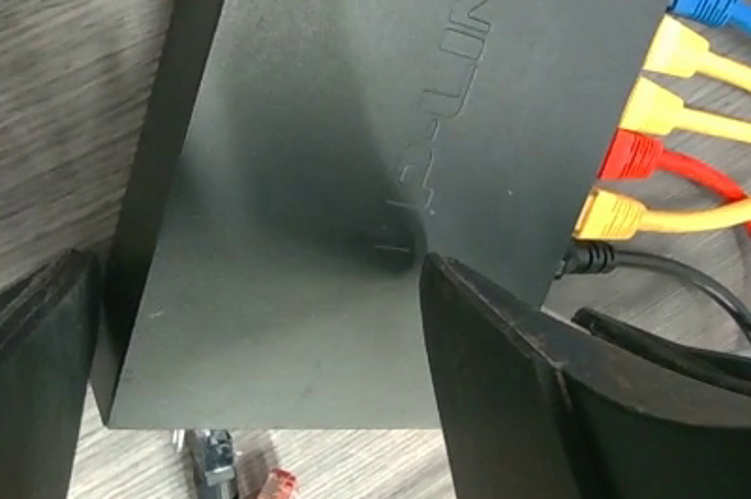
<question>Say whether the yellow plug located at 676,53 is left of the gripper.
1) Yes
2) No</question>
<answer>2</answer>
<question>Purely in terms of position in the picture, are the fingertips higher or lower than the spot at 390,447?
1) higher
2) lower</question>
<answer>1</answer>
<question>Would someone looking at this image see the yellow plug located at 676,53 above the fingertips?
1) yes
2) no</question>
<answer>1</answer>
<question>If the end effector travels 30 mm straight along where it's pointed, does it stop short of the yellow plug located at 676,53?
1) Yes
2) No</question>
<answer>1</answer>
